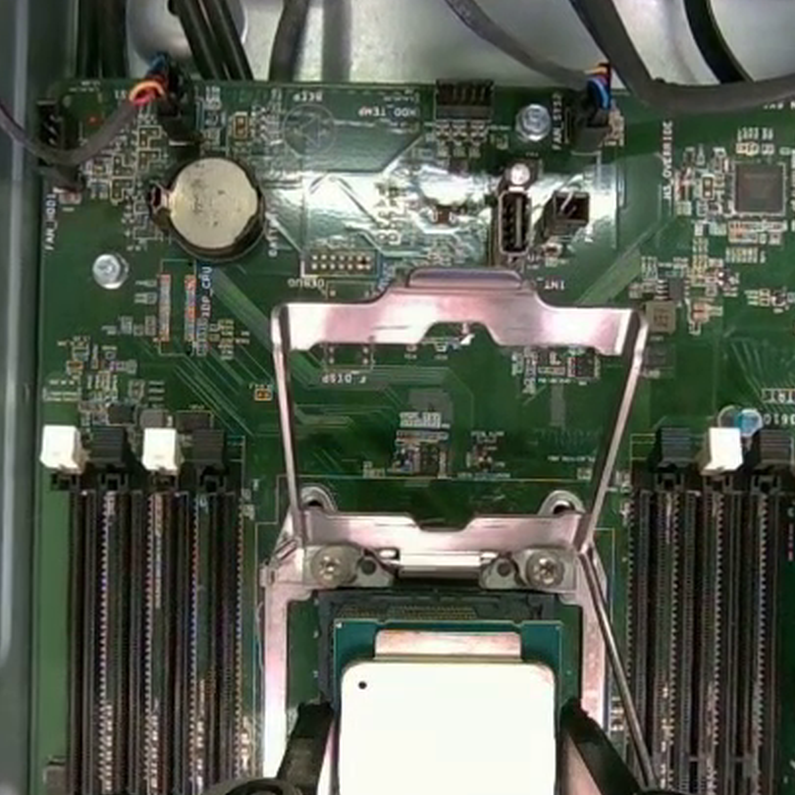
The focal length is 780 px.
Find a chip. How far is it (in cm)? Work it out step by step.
Location: (760, 181)
Endpoints: (759, 163), (759, 214)
Size in pixels = 214 - 163 = 51 px
True size ≈ 1.2 cm
Depth = focal length × true size / size in pixels = 780 × 1.2 / 51 = 18.4 cm
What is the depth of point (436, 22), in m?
0.188
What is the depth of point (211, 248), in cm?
17.0
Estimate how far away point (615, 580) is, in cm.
17.3
